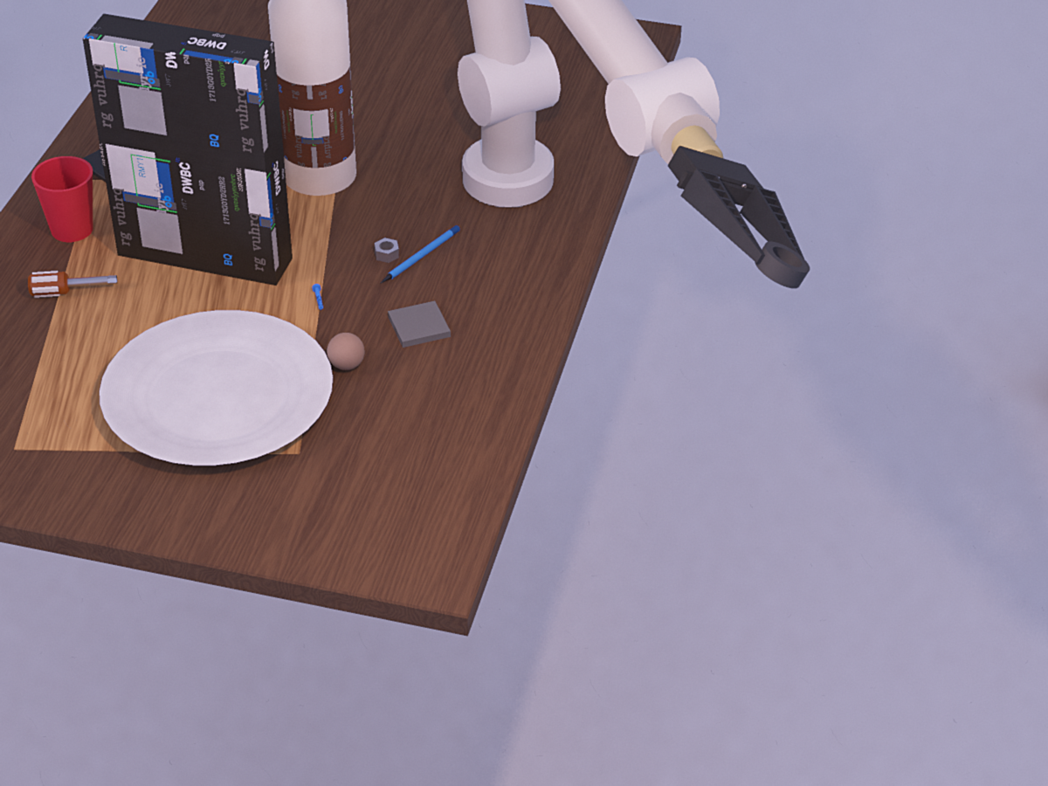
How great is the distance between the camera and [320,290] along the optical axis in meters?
2.20

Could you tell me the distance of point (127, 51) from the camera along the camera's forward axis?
2.04 metres

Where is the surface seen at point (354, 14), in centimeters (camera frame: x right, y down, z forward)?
(-22.8, -50.7, 263.2)

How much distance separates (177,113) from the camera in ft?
6.82

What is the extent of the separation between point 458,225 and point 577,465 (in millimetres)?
881

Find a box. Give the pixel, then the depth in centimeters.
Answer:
[191, 147], 210.4 centimeters

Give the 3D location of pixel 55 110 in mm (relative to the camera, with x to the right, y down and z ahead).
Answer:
(-909, -548, 3812)

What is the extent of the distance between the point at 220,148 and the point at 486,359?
362 mm

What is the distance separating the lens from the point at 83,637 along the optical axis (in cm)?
282.8

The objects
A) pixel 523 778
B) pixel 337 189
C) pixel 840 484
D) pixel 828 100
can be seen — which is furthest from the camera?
pixel 828 100

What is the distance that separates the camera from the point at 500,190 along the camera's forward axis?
7.542ft

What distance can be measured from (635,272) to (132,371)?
1.53 meters

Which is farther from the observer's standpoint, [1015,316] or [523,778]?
[1015,316]

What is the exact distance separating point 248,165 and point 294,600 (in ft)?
1.62

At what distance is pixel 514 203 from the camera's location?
2311 mm

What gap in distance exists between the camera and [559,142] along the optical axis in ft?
7.93

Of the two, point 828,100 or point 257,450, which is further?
point 828,100

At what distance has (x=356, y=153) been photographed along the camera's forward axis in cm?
239.7

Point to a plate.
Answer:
(216, 387)
